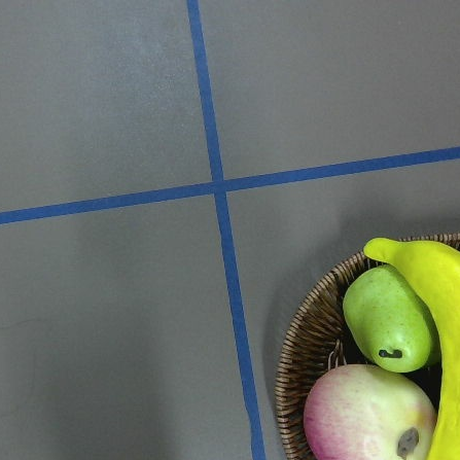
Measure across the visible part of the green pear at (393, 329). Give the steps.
Real size ≈ 7.2 cm
Endpoints: (365, 272), (414, 370)
Size in the image = √((414 − 365)² + (370 − 272)²) = 110 px
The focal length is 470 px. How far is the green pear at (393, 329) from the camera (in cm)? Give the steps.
Distance from the camera = focal length × real size ÷ size in the image = 470 × 7.2 ÷ 110 = 30.8 cm
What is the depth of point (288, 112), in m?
0.409
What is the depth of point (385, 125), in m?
0.403
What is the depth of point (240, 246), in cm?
39.4
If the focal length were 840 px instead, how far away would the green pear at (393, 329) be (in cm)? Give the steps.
Distance from the camera = focal length × real size ÷ size in the image = 840 × 7.2 ÷ 110 = 55.0 cm
